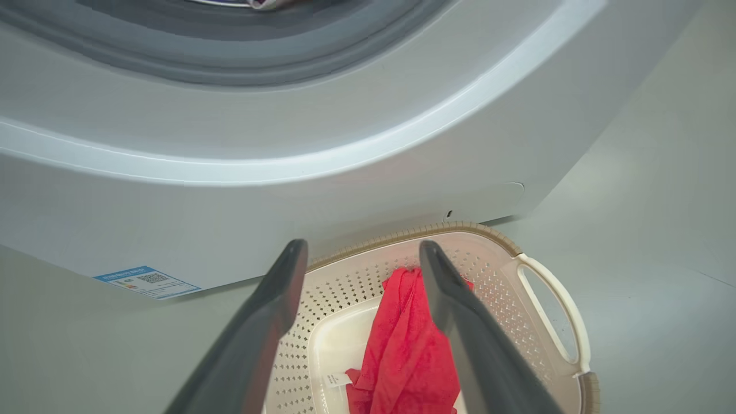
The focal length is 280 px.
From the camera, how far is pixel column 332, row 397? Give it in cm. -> 32.6 centimetres
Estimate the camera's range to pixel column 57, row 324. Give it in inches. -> 12.3 inches
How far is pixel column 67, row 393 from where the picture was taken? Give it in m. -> 0.287 metres
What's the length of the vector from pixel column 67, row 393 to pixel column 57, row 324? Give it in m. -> 0.080 metres
